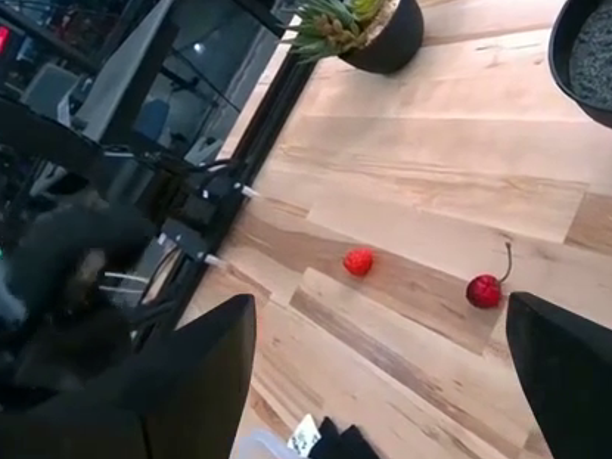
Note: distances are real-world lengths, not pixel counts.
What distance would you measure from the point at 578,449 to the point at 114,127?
3.538ft

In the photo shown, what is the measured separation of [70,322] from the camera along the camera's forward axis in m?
0.241

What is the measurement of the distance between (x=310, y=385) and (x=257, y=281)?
0.170 metres

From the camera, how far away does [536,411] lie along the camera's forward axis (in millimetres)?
90

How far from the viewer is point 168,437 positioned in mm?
67

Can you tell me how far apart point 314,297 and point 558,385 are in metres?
0.382

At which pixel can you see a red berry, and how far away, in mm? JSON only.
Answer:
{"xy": [360, 264], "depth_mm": 411}

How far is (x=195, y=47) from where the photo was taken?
3472 mm

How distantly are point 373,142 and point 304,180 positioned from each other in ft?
0.355

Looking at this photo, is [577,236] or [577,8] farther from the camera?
[577,236]

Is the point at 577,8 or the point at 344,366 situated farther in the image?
the point at 344,366

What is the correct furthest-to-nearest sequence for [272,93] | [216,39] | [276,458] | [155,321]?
[216,39] → [272,93] → [155,321] → [276,458]

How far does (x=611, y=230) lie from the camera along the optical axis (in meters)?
0.270

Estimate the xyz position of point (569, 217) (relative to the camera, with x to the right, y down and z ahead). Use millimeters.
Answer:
(170, -8, 294)

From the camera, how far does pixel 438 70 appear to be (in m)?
0.464

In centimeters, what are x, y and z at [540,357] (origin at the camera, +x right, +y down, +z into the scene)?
(4.5, 2.4, 8.8)

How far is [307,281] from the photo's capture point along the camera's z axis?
48.1 cm

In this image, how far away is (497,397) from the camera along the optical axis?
0.920ft
